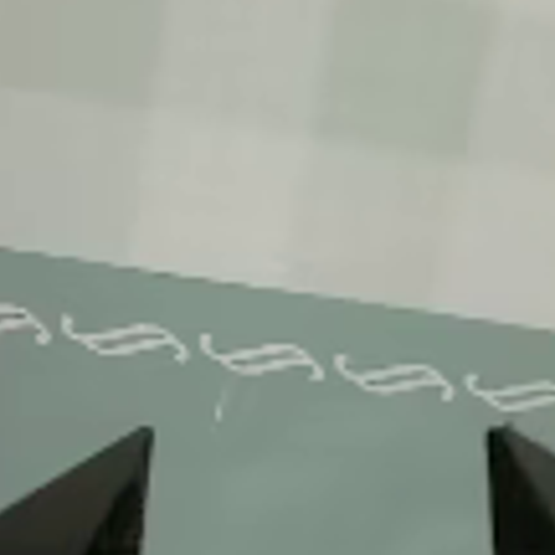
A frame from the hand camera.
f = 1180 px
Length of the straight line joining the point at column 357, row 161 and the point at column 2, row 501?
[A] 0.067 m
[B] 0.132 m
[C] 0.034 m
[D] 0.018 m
B
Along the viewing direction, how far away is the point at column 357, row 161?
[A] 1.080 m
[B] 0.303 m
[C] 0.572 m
B
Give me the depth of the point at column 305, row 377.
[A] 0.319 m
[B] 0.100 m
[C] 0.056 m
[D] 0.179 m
A
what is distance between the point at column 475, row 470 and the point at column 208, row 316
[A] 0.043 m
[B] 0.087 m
B
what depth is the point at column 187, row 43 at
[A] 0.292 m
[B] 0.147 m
A
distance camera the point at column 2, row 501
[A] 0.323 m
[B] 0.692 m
A
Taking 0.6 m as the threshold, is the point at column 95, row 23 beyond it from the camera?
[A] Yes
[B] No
B
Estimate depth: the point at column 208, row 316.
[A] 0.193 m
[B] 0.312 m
B
